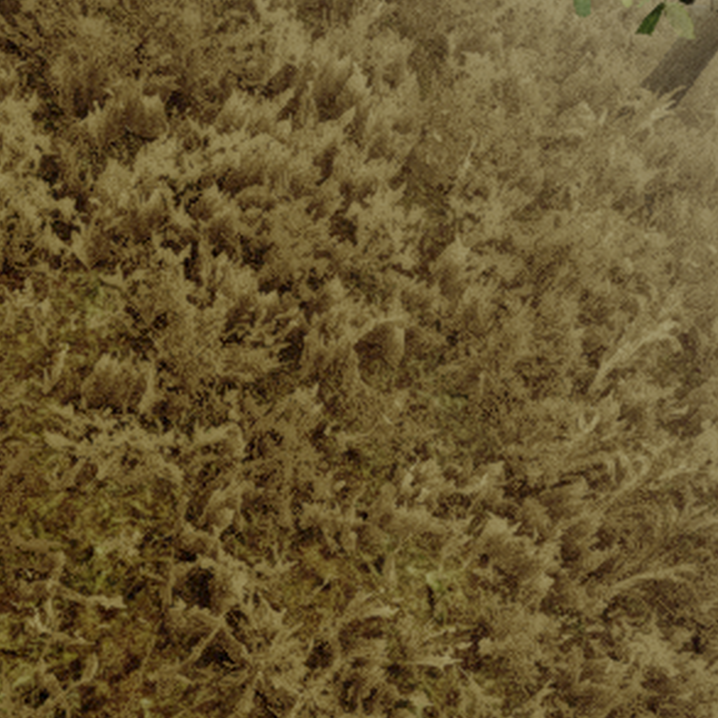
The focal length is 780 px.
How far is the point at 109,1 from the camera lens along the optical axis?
4294 mm

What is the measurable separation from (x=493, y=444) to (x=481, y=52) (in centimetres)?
298

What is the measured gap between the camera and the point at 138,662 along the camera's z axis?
323 cm

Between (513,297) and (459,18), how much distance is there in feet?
7.44

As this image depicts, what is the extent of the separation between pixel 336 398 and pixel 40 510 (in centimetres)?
134

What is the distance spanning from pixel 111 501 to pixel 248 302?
3.44ft

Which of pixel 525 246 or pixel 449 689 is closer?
pixel 449 689

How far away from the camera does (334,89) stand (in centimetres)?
494

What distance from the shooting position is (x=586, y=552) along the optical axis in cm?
370

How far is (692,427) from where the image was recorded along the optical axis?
464 centimetres

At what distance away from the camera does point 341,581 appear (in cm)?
359

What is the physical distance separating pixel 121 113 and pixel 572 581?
10.5ft

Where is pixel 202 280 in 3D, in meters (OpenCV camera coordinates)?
(-0.68, -0.37, 3.87)

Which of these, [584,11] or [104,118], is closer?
[584,11]

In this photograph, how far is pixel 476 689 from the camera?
3046mm

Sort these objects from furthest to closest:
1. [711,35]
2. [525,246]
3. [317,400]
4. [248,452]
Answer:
[711,35], [525,246], [317,400], [248,452]

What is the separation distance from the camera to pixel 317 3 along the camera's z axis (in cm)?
535

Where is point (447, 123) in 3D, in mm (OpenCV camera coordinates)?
(546, -1388, 4562)

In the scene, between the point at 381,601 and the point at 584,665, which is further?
the point at 584,665

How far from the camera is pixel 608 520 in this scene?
12.3 feet

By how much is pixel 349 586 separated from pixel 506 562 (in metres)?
0.78

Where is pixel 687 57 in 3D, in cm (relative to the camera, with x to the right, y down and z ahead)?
(232, -214, 514)

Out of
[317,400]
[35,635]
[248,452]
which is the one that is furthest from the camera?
[317,400]
